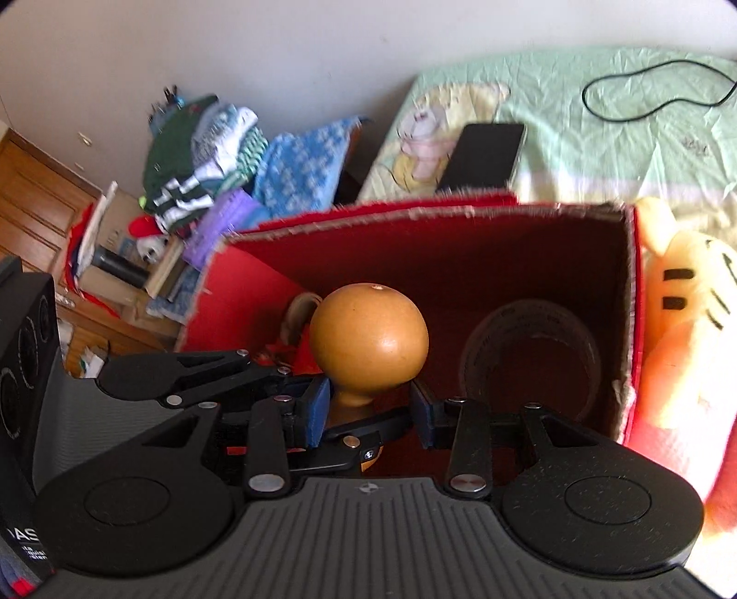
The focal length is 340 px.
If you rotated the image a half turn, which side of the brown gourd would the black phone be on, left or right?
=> Left
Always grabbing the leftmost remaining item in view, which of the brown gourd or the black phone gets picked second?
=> The black phone
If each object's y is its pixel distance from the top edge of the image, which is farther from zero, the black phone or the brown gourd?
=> The brown gourd
